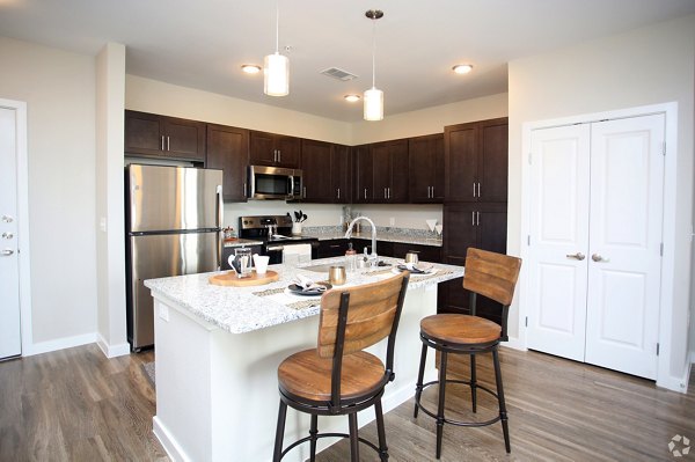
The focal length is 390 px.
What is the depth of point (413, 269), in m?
2.514
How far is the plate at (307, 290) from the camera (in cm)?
187.6
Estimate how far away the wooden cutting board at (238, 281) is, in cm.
213.5
